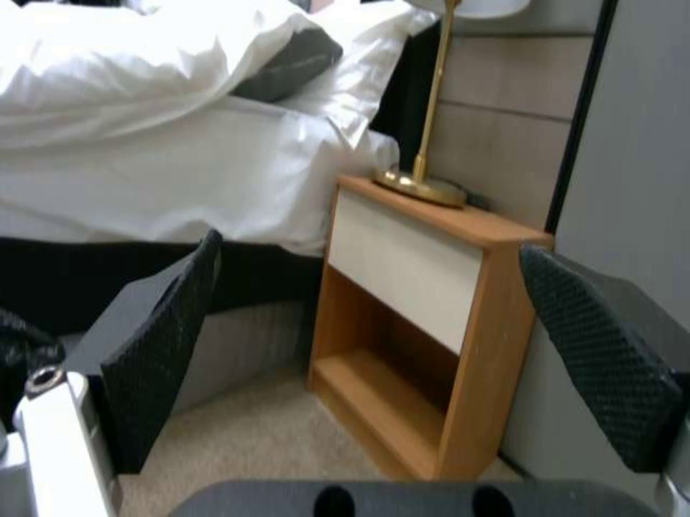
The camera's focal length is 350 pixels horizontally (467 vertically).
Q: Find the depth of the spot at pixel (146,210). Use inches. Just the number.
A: 22.0
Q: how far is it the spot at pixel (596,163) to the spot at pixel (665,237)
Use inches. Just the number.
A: 5.7
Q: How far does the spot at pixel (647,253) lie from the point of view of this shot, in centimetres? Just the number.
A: 61.3
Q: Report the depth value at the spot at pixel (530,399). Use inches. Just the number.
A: 30.4
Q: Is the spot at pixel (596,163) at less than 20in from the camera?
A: Nope
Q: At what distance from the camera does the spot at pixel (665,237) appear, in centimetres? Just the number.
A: 59.4
